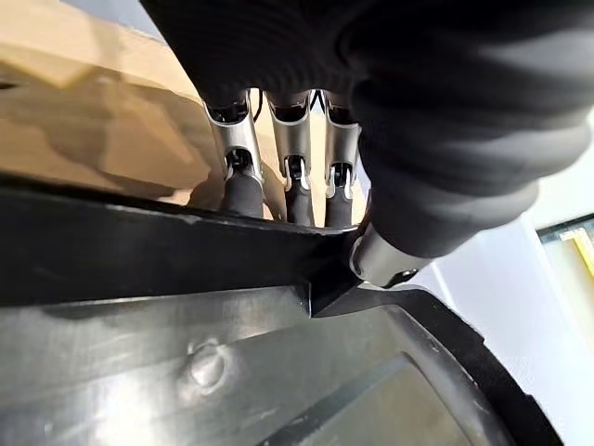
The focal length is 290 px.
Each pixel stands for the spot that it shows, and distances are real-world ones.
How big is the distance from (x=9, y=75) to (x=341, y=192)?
0.478 feet

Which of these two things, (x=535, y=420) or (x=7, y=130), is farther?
(x=535, y=420)

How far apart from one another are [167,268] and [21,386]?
0.042 m

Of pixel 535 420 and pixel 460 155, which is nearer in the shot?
pixel 460 155

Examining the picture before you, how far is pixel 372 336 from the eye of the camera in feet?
0.455

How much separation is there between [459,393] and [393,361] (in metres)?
0.057

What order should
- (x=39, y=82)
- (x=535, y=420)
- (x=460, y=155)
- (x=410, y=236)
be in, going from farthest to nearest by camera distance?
(x=535, y=420)
(x=39, y=82)
(x=410, y=236)
(x=460, y=155)

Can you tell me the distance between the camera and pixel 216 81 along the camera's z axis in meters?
0.090

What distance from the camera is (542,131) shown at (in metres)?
0.051

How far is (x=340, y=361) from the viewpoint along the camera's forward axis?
12.3cm

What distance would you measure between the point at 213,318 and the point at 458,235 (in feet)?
0.262

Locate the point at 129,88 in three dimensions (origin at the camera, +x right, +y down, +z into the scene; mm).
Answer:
(-86, -75, 142)

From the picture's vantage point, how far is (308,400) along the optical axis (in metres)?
0.109

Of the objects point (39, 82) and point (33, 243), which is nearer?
point (33, 243)

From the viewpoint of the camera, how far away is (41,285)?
0.227 ft

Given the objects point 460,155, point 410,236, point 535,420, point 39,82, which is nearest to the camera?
point 460,155

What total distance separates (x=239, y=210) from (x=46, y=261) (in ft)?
0.200

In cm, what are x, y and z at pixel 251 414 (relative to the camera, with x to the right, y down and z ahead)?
(-1.7, 5.8, 9.6)

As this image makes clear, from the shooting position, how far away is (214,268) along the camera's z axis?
94 millimetres

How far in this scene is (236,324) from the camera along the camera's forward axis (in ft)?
0.339

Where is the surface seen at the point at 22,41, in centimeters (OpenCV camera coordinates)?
(-11.9, -8.4, 11.9)

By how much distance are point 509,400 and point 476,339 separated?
0.039m

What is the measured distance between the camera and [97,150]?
12.1 centimetres
